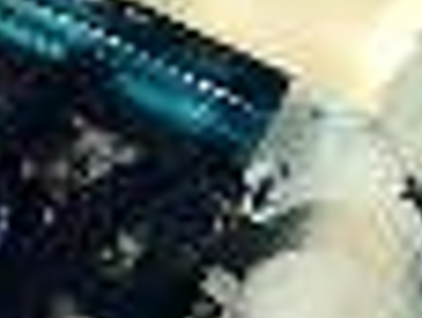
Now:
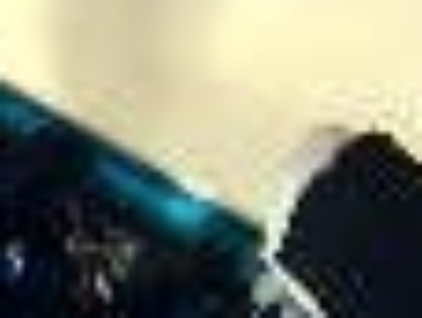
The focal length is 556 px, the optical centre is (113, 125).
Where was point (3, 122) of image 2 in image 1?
[31, 49]
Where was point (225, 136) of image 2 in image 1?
out of view
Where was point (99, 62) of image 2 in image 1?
out of view
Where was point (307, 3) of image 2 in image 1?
out of view
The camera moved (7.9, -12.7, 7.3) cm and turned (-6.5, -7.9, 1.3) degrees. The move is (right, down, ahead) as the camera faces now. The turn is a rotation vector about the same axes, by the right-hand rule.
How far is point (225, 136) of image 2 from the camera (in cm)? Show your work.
Match in image 1: out of view, so can't triangulate
Depth ≈ 23.5 cm
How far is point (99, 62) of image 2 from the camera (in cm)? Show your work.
Match in image 1: out of view, so can't triangulate
Depth ≈ 25.0 cm
